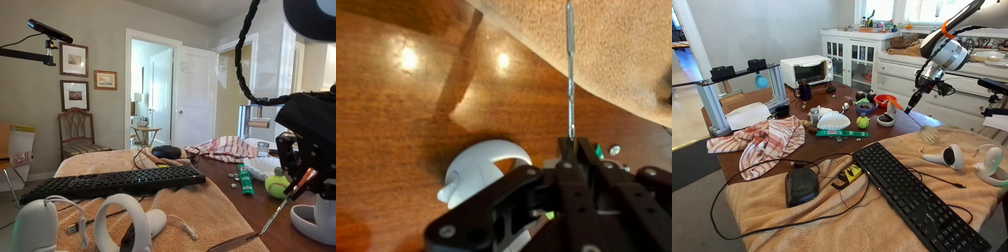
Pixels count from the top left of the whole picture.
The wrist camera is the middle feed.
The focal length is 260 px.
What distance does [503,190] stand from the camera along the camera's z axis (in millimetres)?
106

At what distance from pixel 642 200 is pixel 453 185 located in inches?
6.96

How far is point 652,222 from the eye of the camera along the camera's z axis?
0.077 metres

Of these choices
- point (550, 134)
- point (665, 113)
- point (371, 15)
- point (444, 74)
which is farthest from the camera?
point (665, 113)

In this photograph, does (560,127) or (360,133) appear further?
(560,127)

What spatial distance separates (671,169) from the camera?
1.860ft

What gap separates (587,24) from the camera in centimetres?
22.9

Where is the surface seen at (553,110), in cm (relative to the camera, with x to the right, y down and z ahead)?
(5.6, -1.7, 28.3)

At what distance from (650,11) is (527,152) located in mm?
199

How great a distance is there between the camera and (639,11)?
246mm

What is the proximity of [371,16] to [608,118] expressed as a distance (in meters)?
0.288

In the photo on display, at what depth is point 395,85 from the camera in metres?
0.197

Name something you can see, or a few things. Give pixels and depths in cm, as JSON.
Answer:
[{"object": "tabletop", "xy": [387, 136], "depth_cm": 21.9}]

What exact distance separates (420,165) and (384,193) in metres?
0.043

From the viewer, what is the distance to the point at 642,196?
92 millimetres

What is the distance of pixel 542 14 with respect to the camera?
8.05 inches

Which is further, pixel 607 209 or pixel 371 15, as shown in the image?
pixel 371 15

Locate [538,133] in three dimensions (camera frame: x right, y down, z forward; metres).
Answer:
(0.040, 0.009, 0.296)
